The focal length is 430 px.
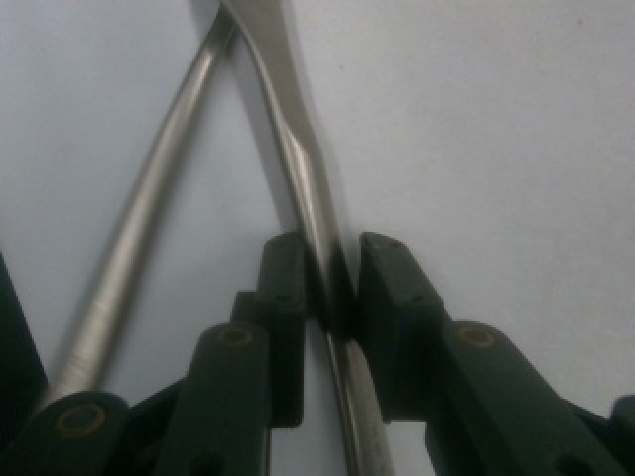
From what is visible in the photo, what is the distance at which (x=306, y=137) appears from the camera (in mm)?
96

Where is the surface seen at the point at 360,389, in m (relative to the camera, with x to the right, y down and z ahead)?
(0.009, 0.032, 0.091)

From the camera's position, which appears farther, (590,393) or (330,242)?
(590,393)

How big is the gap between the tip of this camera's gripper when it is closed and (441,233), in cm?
3.0

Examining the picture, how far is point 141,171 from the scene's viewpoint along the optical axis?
0.104 m

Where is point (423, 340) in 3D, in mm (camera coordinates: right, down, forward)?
(17, 16, 70)

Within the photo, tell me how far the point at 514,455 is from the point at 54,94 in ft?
0.381

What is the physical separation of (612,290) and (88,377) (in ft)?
0.455

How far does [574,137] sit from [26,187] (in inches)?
5.46

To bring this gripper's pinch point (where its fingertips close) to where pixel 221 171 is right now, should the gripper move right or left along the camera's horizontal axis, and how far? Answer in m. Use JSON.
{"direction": "left", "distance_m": 0.026}

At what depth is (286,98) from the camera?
0.300 ft

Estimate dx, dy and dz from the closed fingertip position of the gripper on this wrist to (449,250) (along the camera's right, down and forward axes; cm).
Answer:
(3.2, -0.3, 0.1)

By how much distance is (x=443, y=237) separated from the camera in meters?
0.113

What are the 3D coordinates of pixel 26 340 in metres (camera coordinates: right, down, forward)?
(-0.075, 0.026, 0.107)

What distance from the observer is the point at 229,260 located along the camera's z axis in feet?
0.356

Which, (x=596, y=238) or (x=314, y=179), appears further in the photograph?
(x=596, y=238)

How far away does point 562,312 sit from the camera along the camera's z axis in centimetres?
11.8

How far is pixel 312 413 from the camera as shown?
3.90 inches

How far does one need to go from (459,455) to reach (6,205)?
11.2cm

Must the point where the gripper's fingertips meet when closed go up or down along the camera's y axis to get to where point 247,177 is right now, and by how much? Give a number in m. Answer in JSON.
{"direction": "up", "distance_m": 0.022}

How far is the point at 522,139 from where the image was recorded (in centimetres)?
11.2

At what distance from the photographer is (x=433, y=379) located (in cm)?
7.0

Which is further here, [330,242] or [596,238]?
[596,238]

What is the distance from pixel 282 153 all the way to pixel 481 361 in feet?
0.181
